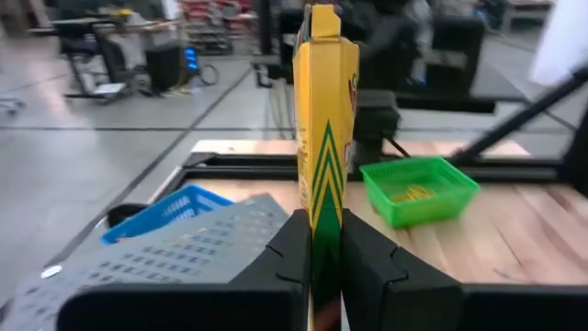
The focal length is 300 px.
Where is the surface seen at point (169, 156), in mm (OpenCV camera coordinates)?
(-1124, -102, 2626)

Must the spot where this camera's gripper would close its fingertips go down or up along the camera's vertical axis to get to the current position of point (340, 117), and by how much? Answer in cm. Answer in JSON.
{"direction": "up", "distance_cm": 3.3}

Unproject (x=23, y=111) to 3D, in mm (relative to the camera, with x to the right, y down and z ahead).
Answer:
(-3485, -722, 3758)

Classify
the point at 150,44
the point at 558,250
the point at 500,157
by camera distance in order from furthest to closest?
the point at 150,44
the point at 500,157
the point at 558,250

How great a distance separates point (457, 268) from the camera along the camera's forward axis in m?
0.391

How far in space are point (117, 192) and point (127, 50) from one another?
131.25 inches

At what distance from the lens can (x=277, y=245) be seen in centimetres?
7.5

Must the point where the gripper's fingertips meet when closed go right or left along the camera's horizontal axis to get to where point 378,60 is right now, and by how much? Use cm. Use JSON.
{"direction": "right", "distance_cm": 5.5}

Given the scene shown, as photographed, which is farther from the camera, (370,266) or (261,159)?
(261,159)

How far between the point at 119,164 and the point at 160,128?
752 millimetres

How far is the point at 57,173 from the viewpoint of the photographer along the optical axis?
8.041 feet

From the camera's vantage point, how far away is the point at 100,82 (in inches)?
171.88

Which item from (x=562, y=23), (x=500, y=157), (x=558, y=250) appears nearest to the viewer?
(x=558, y=250)

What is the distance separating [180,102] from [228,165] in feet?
11.826

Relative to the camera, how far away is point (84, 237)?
1783 millimetres

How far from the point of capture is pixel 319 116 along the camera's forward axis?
0.084 meters

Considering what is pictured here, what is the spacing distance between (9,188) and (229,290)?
3.155 m

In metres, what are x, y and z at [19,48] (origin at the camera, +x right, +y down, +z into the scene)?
(-4.894, -2.122, 5.219)

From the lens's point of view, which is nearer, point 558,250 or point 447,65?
point 447,65

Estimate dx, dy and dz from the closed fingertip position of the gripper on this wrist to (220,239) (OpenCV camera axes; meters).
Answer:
(-0.077, 0.043, 0.150)

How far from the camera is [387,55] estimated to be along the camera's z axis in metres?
0.239

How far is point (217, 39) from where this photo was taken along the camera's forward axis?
17.780 feet

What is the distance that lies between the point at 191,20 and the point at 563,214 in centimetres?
575.9

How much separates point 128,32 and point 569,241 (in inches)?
205.16

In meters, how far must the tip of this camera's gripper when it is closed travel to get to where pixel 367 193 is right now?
0.447

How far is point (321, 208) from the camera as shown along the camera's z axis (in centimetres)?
8.5

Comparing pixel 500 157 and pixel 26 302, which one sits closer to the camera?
pixel 26 302
